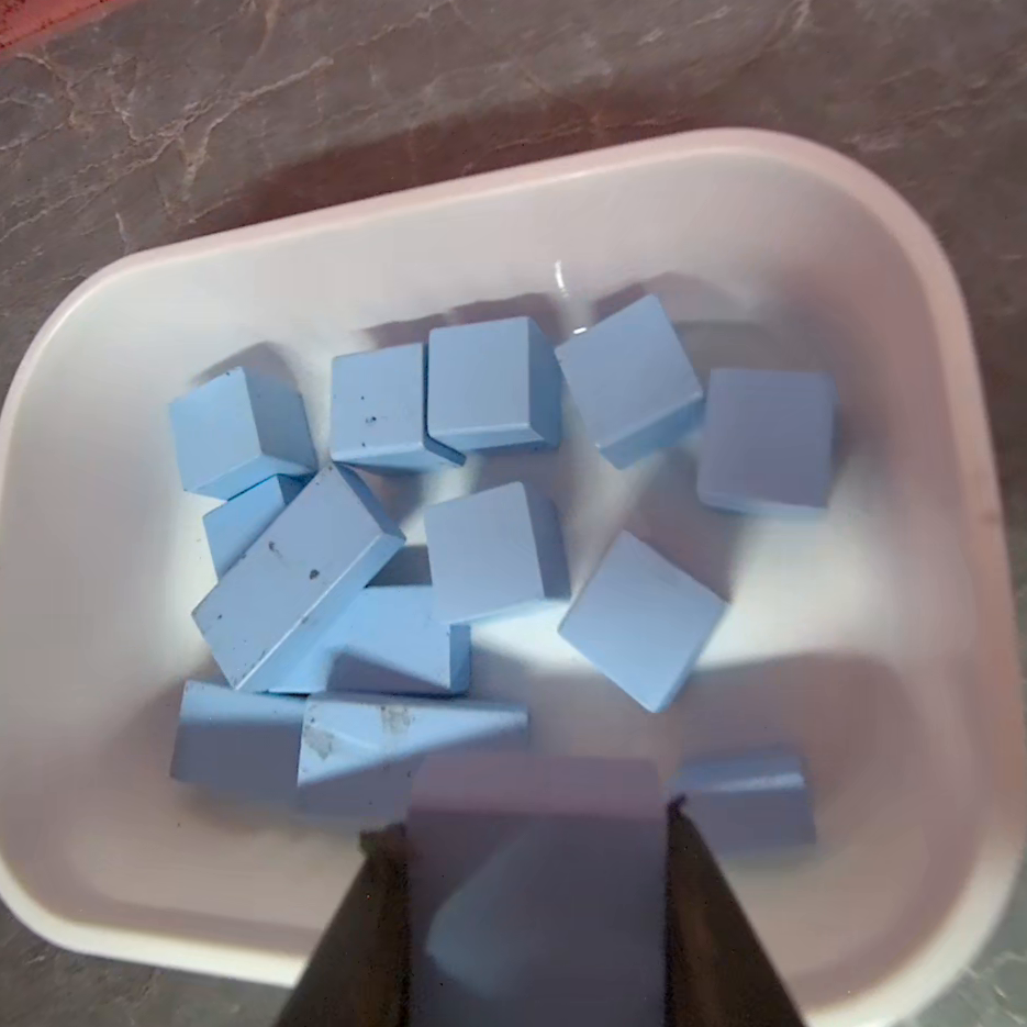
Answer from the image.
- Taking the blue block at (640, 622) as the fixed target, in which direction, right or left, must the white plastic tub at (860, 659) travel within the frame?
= left
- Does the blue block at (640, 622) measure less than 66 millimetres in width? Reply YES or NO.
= YES
